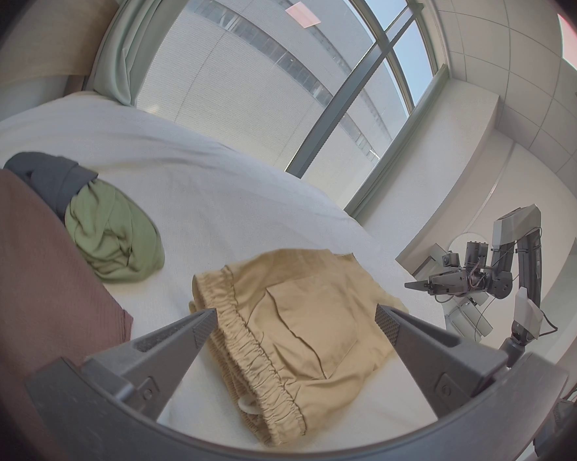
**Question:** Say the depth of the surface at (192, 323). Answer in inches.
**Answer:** 2.8

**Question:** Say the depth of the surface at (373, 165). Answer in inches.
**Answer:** 77.3

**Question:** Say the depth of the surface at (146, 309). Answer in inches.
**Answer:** 4.9

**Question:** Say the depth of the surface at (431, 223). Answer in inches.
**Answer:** 67.8

